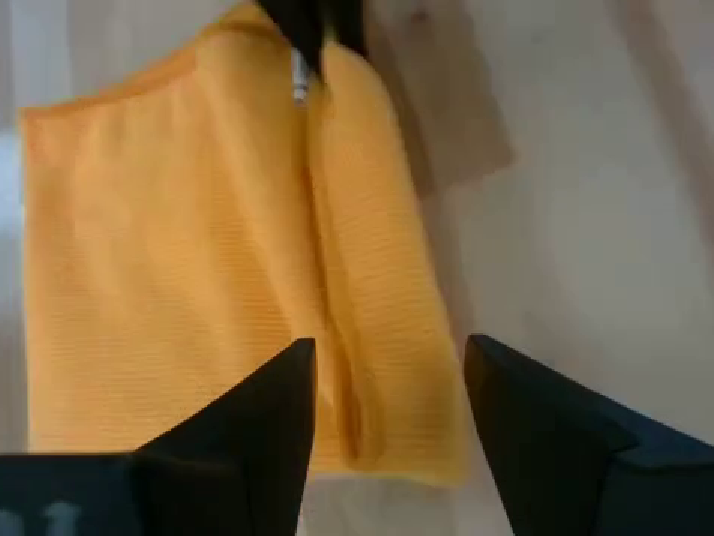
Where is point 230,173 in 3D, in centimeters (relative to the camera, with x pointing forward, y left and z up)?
(16.7, 4.4, 3.3)

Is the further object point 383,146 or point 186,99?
point 186,99

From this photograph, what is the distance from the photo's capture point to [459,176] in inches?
5.76

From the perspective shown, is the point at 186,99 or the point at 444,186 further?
the point at 186,99

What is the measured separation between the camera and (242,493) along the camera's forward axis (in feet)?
0.180

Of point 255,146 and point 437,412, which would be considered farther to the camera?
point 255,146

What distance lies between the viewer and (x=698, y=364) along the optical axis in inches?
4.59

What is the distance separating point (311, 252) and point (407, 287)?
0.034 m

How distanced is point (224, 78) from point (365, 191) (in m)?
0.069

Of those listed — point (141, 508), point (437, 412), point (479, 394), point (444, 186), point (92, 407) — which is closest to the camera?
point (141, 508)

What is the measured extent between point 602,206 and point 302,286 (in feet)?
0.280

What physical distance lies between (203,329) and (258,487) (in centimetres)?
11.4

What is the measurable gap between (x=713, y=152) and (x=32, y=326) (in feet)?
0.815

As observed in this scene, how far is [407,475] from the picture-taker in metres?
0.125

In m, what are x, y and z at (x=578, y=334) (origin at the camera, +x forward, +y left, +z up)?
(0.127, -0.057, -0.017)

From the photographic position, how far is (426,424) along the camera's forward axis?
123mm

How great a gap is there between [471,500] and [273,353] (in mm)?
72

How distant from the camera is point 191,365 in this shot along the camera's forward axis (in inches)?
6.61

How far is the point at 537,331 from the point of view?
13.1cm

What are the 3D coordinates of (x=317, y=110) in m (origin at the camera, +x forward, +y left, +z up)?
(0.159, 0.013, 0.052)

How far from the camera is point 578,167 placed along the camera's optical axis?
0.134 metres

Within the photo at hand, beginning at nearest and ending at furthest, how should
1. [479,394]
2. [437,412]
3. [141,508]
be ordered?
[141,508] < [479,394] < [437,412]

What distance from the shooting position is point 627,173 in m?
0.129
